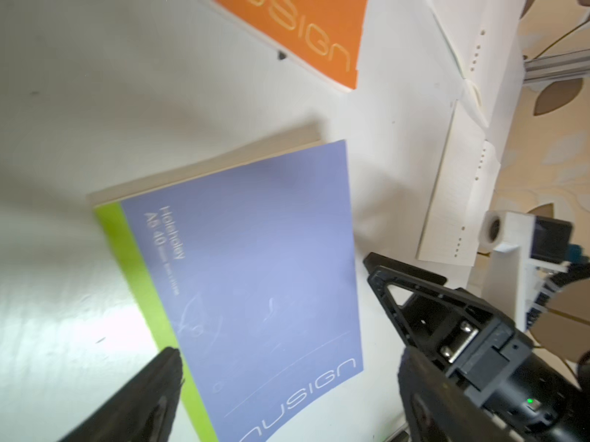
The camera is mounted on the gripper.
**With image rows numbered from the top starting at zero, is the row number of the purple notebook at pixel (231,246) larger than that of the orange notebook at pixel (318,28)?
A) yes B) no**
A

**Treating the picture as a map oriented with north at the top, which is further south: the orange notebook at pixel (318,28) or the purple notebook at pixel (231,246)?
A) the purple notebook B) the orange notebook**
A

